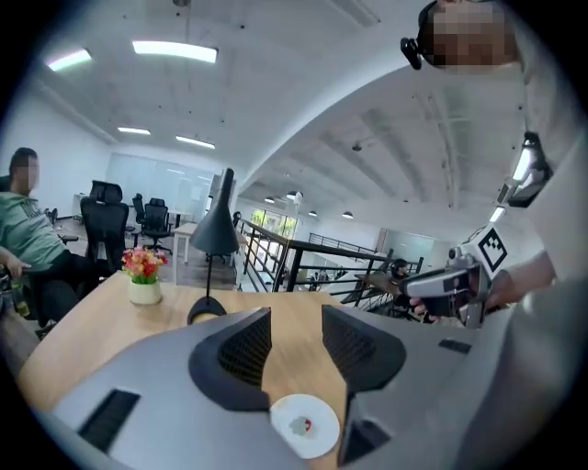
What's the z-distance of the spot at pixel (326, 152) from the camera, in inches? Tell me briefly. From the lens, the spot at pixel (326, 152) is about 142.2 in away.
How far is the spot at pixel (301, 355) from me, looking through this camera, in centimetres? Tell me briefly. The spot at pixel (301, 355) appears at a camera distance of 36.0 cm.
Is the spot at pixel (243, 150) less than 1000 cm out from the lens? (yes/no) yes
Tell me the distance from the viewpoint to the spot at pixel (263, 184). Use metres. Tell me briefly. The spot at pixel (263, 184) appears at a camera distance of 6.696 m.
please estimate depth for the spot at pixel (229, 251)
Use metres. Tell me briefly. Measured from the camera, the spot at pixel (229, 251) is 0.336 m away.
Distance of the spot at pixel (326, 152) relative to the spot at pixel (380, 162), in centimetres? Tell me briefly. The distance from the spot at pixel (380, 162) to the spot at pixel (326, 152) is 154.4 cm.
